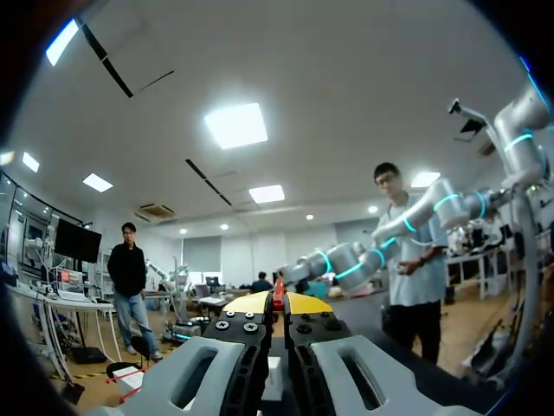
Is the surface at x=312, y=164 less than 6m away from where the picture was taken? yes
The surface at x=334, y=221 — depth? 5.17m
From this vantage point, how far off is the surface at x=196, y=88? 1.27m
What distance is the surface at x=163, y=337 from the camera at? 1.92m
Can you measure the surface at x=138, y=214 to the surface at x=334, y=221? 5.34m
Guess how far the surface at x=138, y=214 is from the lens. 3.52m
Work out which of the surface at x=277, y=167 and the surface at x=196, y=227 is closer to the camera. the surface at x=277, y=167
